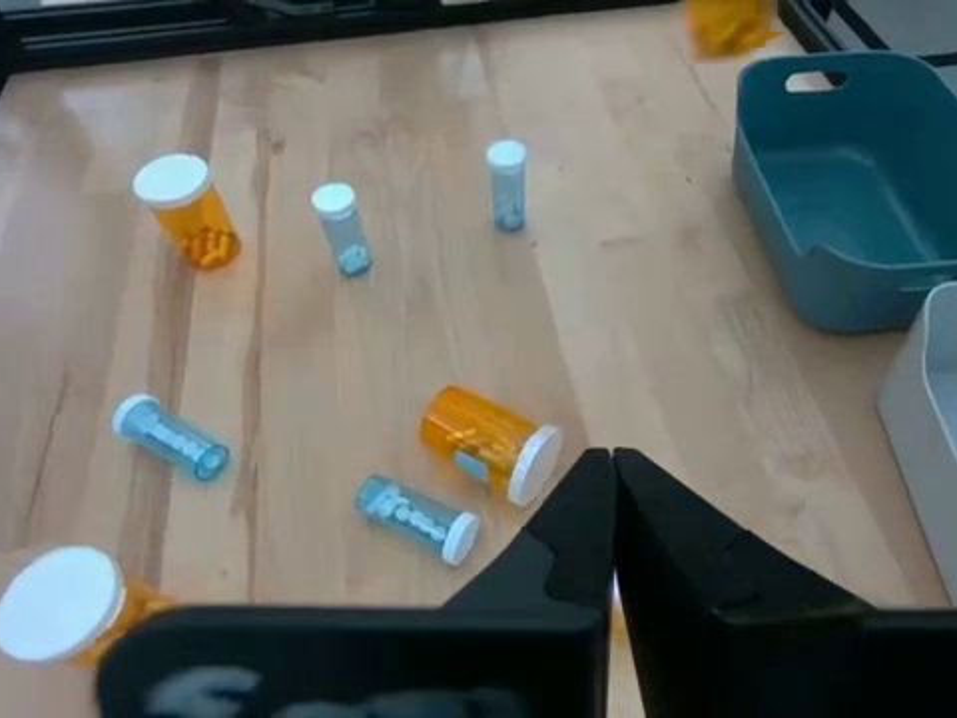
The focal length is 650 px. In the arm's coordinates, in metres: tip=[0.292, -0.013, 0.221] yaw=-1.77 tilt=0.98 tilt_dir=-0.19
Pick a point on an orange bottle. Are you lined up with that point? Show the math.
Orange bottle: at (477, 435)
Going straight down, the gripper lands at: (574, 693)
Error right in the image ≈ -0.049 m
Error up in the image ≈ 0.115 m
Image right, in the arm's axes = (cos(yaw), sin(yaw)) = (cos(-1.77), sin(-1.77)) = (-0.198, -0.980)
Image up, in the arm's axes = (-sin(yaw), cos(yaw)) = (0.980, -0.198)
Move = error right * image right + error up * image up = -0.049 * (-0.198, -0.980) + 0.115 * (0.980, -0.198) = (0.122, 0.025) m
Goal = tip + move = (0.292, -0.013) + (0.122, 0.025) = (0.414, 0.012) m
Length of the move = sqrt(0.122^2 + 0.025^2) = 0.125 m
Lined up (within 0.02 m)? 0.125 >= 0.02, so no
